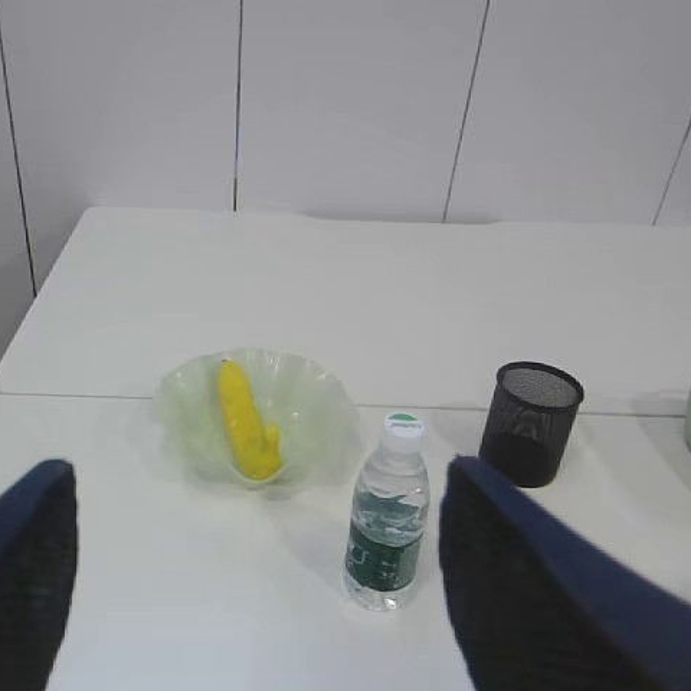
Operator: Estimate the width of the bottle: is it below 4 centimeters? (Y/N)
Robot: N
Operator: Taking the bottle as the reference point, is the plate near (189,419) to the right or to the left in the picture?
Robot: Left
